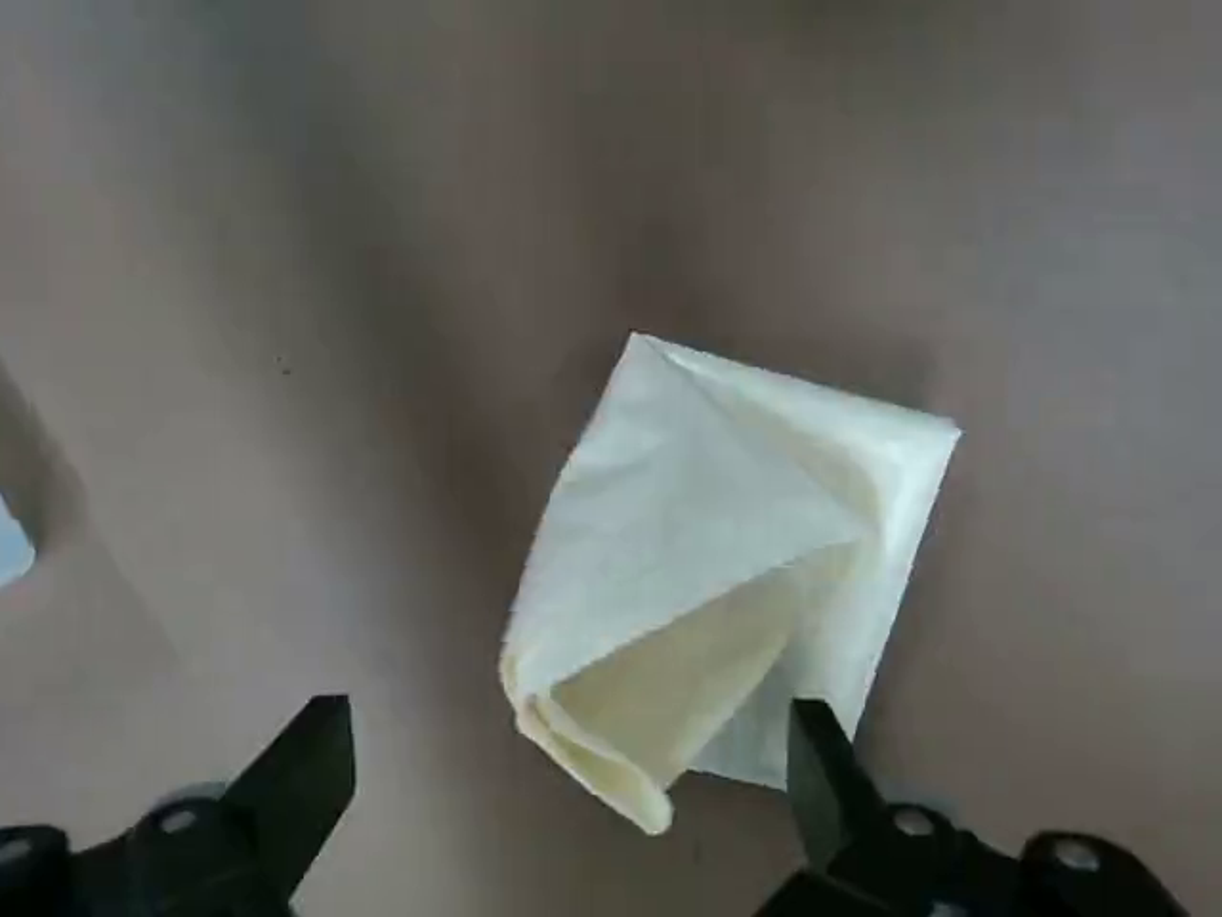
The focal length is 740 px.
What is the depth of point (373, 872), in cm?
46.4
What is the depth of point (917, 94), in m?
0.42
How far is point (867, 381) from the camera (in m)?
0.44
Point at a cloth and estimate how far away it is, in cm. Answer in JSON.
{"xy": [736, 514], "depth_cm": 38.4}
